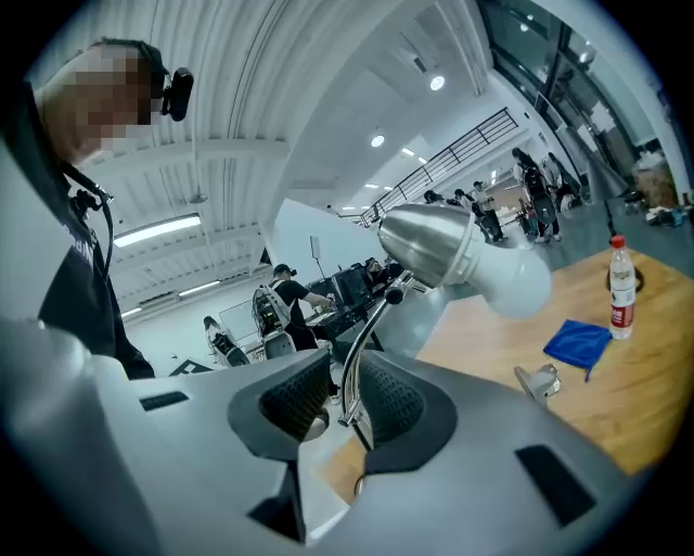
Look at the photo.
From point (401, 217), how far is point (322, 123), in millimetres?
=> ~1982 mm.
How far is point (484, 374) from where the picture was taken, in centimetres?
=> ~32.2 cm.
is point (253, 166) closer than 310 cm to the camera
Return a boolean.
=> True
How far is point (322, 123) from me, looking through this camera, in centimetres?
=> ~132.9 cm.
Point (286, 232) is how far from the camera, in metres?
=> ~3.110 m.
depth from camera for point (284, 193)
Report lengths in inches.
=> ~88.6 in.
